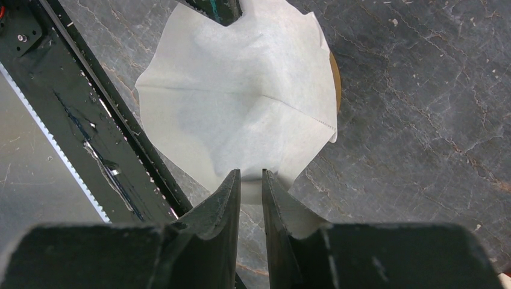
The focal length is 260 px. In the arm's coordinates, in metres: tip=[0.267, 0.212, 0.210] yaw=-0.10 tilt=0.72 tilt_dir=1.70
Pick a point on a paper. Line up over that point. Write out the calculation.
Paper: pixel (235, 84)
Where the gripper would land: (250, 175)
Gap right in the image ≈ -0.011 m
Gap up in the image ≈ 0.052 m
Image right, in the arm's axes = (cos(yaw), sin(yaw)) = (cos(-0.10), sin(-0.10)) = (0.995, -0.100)
Image up, in the arm's axes = (-sin(yaw), cos(yaw)) = (0.100, 0.995)
Move = gap right × image right + gap up × image up = -0.011 × (0.995, -0.100) + 0.052 × (0.100, 0.995) = (-0.006, 0.053) m
New position = tip + move = (0.267, 0.212) + (-0.006, 0.053) = (0.261, 0.265) m
Distance to move = √((-0.006)² + 0.053²) = 0.053 m
Already lined up (within 0.02 m)? 0.053 ≥ 0.02, so no
